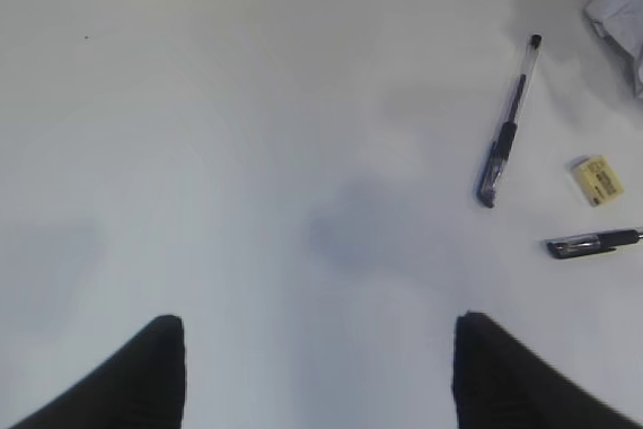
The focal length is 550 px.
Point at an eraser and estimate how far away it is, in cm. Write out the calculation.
Pixel: (598, 178)
Endpoints: (586, 161), (609, 200)
Span in the image = sqrt((609 - 586)**2 + (200 - 161)**2) = 45 px
Physical span ~ 3.3 cm
Distance from the camera = focal length * physical span / span in the image = 550 * 3.3 / 45 = 40.3 cm
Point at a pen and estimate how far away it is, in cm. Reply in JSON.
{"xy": [508, 137], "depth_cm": 40.4}
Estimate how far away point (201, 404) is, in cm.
33.0
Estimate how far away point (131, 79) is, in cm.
38.2
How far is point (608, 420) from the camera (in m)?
0.077
